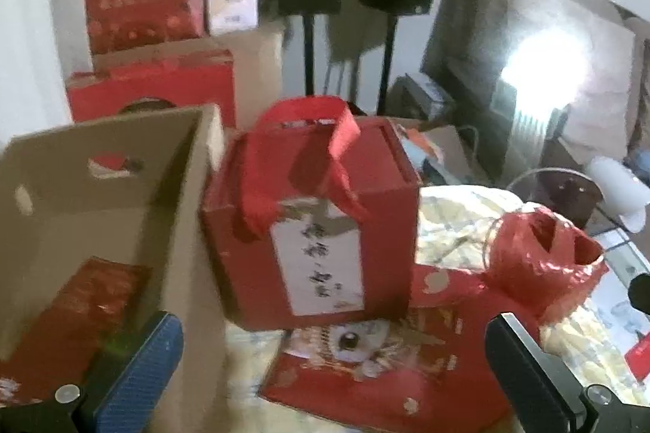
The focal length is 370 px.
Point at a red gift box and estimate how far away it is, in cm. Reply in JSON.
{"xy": [310, 205], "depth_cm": 19.7}
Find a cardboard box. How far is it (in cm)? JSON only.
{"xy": [38, 212], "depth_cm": 31.7}
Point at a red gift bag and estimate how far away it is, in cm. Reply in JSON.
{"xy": [417, 377], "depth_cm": 22.8}
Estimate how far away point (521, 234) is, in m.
0.26
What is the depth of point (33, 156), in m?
0.29
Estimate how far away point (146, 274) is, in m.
0.29
